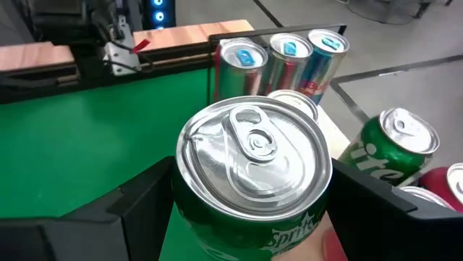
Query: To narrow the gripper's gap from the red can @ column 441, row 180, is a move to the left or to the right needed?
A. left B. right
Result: B
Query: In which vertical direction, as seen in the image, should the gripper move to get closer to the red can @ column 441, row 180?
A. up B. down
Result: B
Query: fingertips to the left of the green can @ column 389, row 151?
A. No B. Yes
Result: B
